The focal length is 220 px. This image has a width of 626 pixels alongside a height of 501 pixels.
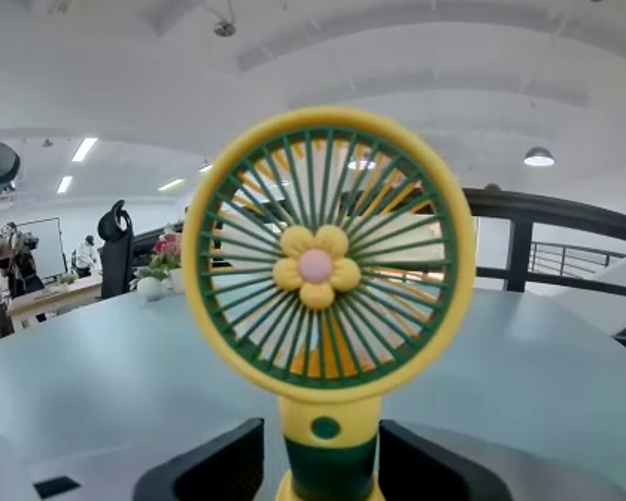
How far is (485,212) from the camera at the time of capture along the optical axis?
0.57 meters

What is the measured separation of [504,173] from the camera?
523.1cm

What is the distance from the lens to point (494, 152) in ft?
15.50

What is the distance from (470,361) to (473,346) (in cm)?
4.0

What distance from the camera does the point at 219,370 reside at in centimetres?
20.3

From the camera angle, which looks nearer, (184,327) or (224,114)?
(184,327)

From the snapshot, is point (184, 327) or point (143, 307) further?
point (143, 307)

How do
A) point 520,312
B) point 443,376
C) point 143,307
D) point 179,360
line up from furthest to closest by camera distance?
point 143,307 → point 520,312 → point 179,360 → point 443,376

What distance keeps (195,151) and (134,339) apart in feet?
12.23

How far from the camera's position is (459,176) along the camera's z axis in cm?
585.5

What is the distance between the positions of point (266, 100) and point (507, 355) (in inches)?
194.71

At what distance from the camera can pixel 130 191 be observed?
5.62 m

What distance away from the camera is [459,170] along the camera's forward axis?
583.1 cm

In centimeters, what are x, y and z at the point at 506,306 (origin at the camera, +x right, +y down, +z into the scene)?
(38.9, 9.1, 35.9)

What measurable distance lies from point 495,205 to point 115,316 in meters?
1.01

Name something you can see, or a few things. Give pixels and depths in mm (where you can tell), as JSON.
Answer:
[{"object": "worktop", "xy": [589, 367]}, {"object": "fan", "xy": [324, 269], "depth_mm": 59}]

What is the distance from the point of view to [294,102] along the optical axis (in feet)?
13.87

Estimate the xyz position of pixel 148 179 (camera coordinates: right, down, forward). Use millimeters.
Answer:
(-4614, -2221, 5762)
